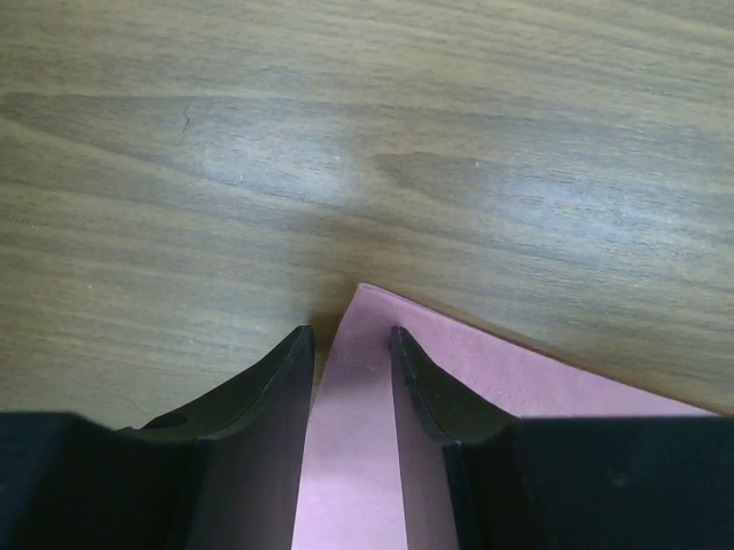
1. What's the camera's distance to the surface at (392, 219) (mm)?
144
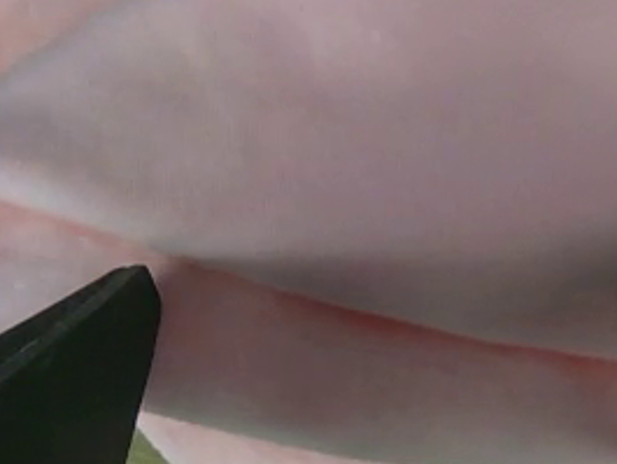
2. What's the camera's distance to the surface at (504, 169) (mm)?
149
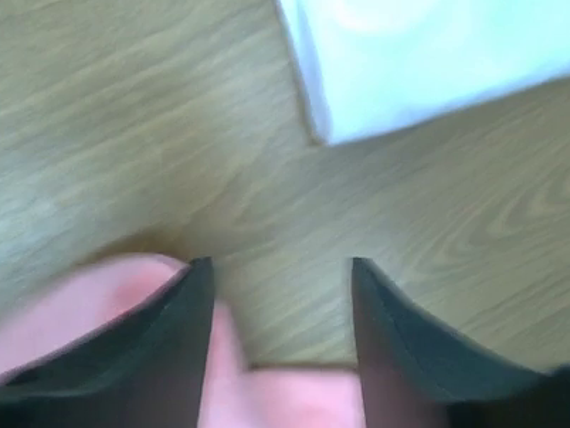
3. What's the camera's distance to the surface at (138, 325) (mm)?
100
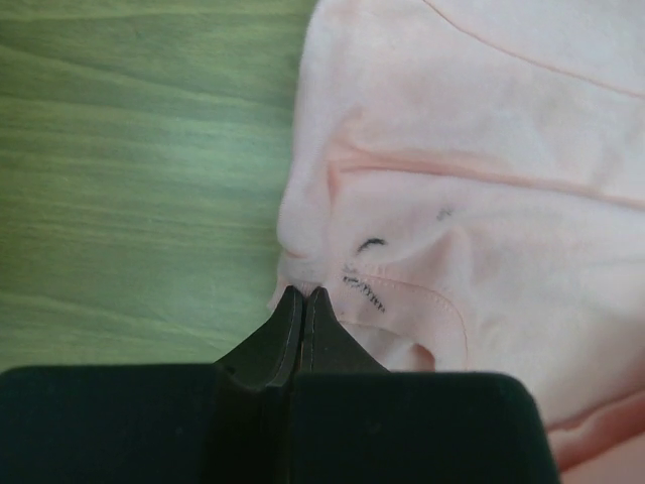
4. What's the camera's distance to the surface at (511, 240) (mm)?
149
